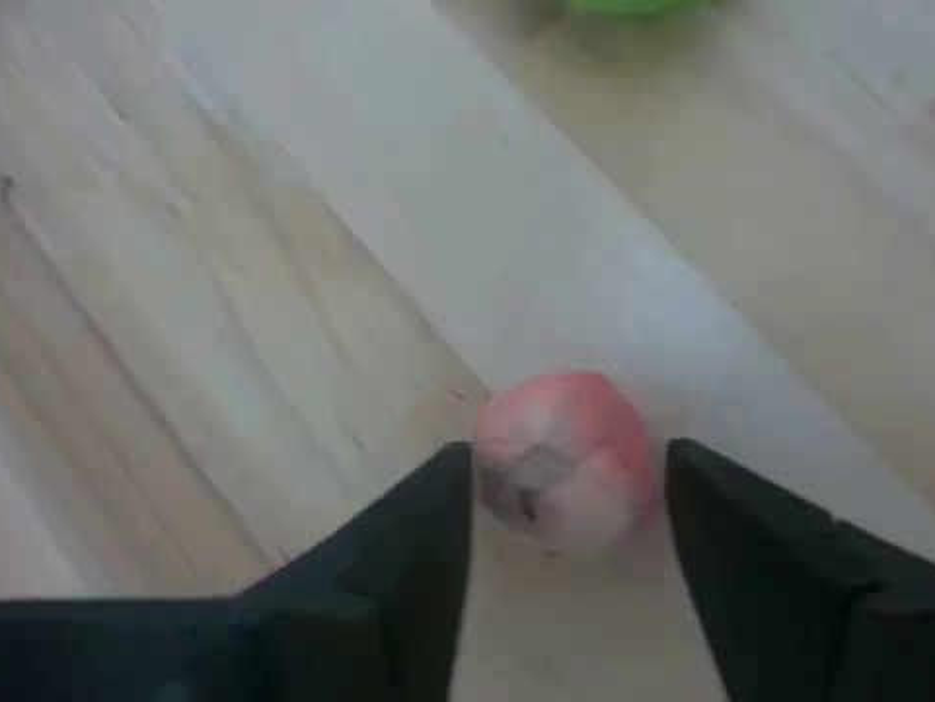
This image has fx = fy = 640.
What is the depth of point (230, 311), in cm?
13.0
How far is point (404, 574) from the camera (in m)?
0.064
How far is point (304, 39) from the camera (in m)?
0.136
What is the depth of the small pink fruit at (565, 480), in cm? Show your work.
Physical span ≈ 2.7 cm
Opposite edges: (552, 374), (575, 550)
Apparent span = √((575 - 552)² + (550 - 374)²) = 177 px
Depth = focal length × physical span / apparent span = 640 × 2.7 / 177 = 9.8 cm
